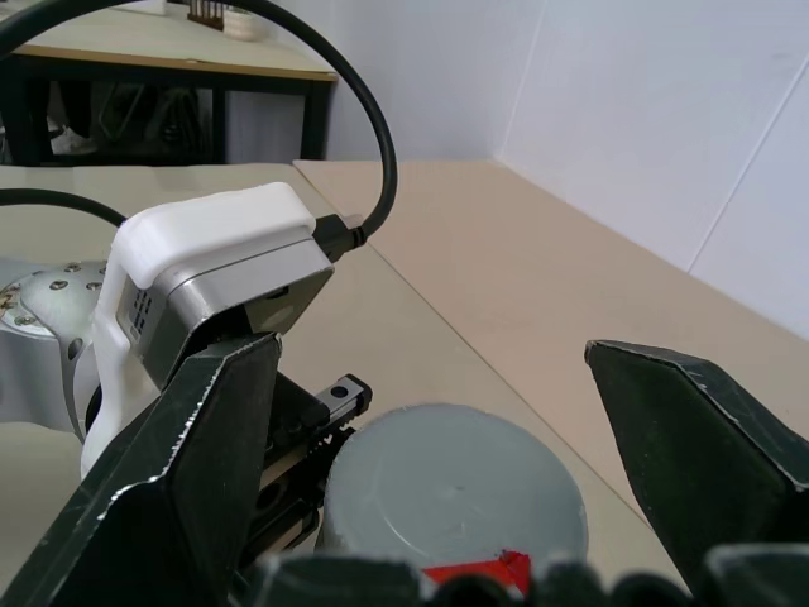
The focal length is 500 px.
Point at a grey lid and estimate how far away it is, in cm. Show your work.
Pixel: (439, 483)
Edges: (328, 485), (575, 485)
Size in the image = 575 − 328 = 247 px
Real size ≈ 4.8 cm
Distance from the camera = focal length × real size ÷ size in the image = 500 × 4.8 ÷ 247 = 9.7 cm
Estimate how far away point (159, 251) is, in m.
0.101
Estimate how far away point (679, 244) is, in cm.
64.8
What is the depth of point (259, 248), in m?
0.113
